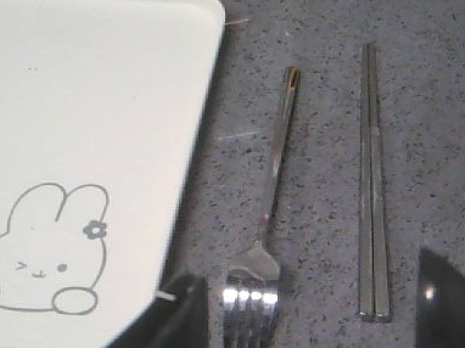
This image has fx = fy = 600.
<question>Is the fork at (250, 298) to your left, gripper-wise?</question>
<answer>yes</answer>
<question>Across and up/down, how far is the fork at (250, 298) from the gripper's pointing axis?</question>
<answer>Move the gripper 1.1 inches to the left and 3.4 inches down.</answer>
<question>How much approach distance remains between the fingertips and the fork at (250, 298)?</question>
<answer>It's 5.1 inches.</answer>
